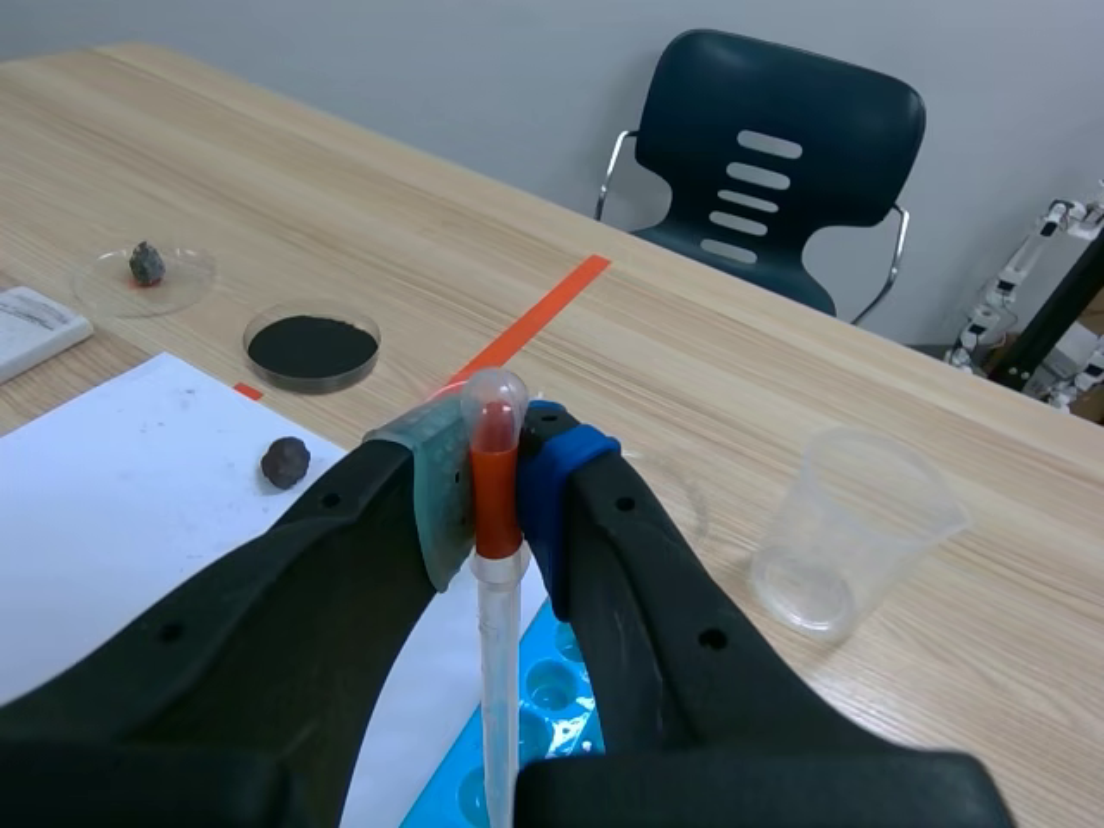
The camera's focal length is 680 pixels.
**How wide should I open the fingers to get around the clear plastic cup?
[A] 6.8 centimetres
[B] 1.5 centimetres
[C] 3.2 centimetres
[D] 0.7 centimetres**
A

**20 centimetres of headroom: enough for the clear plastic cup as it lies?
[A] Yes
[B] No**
A

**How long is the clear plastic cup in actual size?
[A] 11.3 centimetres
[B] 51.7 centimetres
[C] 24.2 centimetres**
A

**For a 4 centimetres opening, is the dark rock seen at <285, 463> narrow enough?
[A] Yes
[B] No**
A

